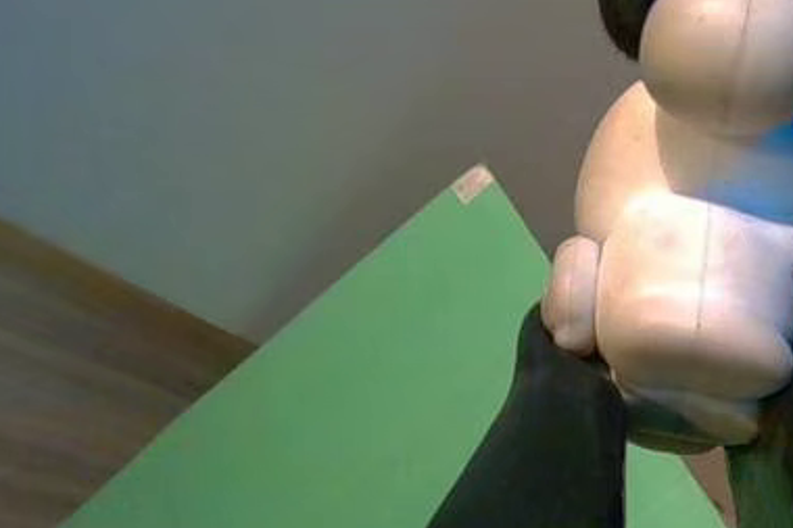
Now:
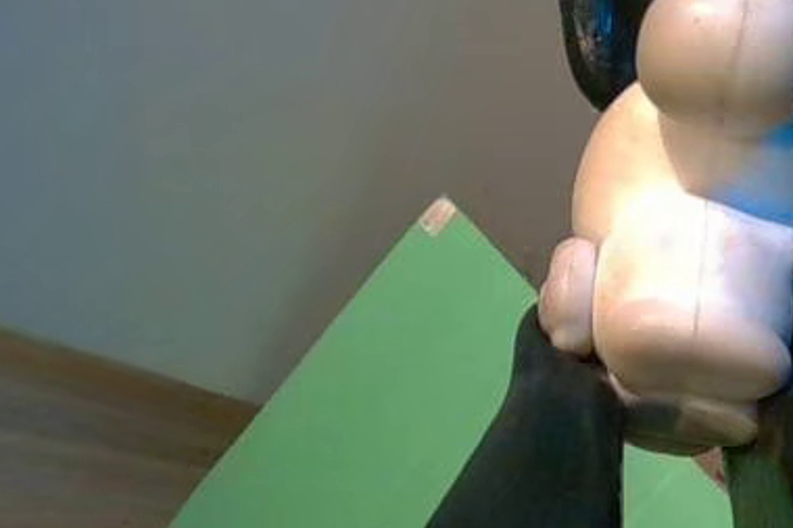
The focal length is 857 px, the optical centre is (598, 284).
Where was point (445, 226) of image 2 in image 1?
[478, 195]
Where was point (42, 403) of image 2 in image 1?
[34, 306]
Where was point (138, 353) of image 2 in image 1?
[140, 273]
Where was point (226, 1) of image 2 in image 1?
out of view
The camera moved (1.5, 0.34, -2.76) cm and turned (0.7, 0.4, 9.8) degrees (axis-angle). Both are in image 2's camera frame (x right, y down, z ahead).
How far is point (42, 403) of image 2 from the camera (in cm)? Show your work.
In image 1: (34, 306)
Lens distortion: small
With the camera's turn undone = (34, 306) rotated by (-0.7, -0.4, -9.8) degrees = (38, 413)
Disparity in y = 413 - 403 = 10 px
Pixels from centre = 413 - 284 = 129 px
Depth = (focal length * move down - pixels from centre * move ahead) / disparity = (857 * 0.34 - 129 * (-2.76)) / 10 = (291.38 - (-356.04)) / 10 = 647.42 / 10 = 64.7 cm
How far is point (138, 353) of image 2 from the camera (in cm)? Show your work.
In image 1: (140, 273)
Lens distortion: small
With the camera's turn undone = (140, 273) rotated by (-0.7, -0.4, -9.8) degrees = (138, 362)
Disparity in y = 362 - 353 = 9 px, too small to triangulate
Estimated depth ≈ 56.5 cm
